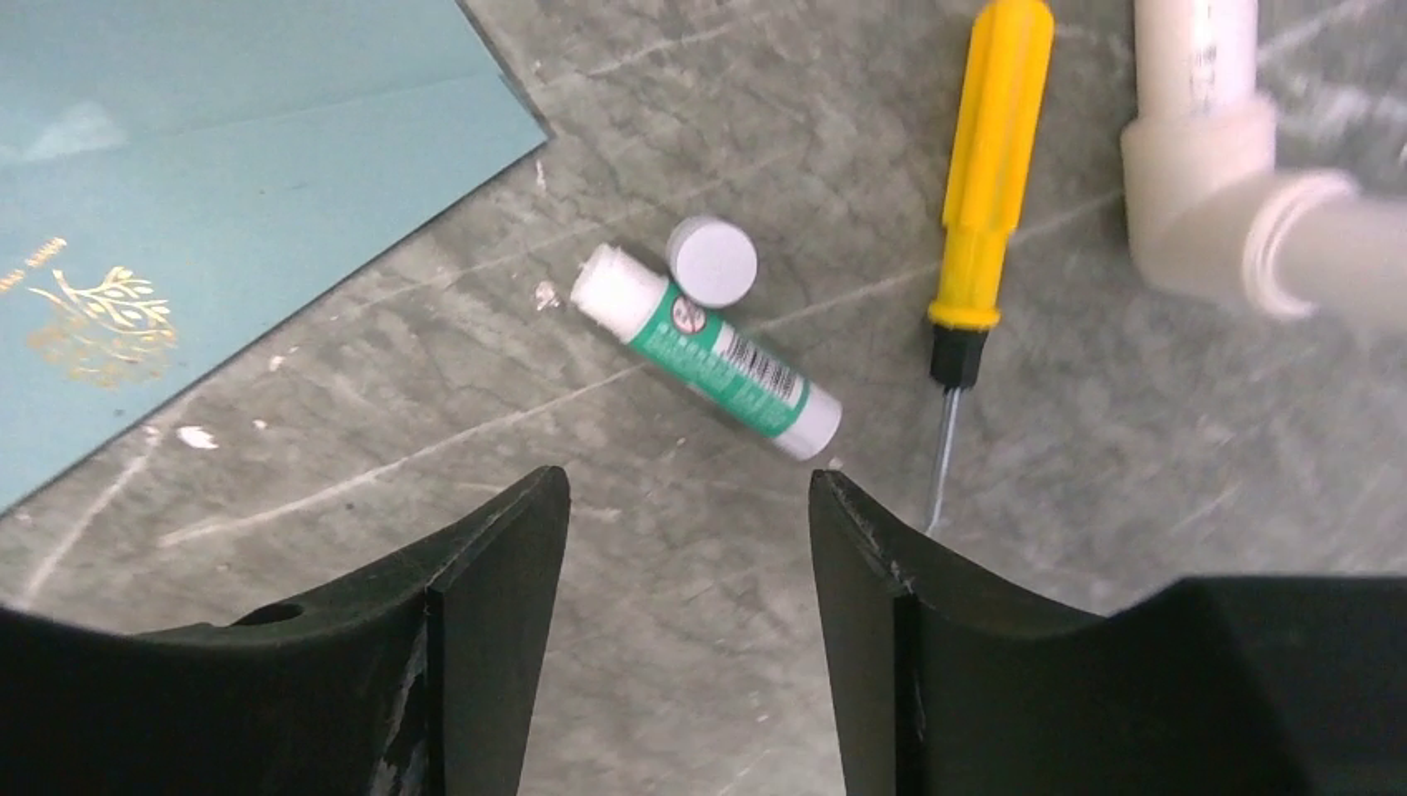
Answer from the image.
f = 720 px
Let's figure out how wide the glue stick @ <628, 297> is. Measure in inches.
0.7 inches
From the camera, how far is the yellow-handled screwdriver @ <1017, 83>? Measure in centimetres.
17.5 centimetres
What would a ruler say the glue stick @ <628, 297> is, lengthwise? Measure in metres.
0.078 metres
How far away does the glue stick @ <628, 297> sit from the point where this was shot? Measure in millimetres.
172 millimetres
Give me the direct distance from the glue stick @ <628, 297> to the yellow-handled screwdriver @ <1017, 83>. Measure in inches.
4.3 inches
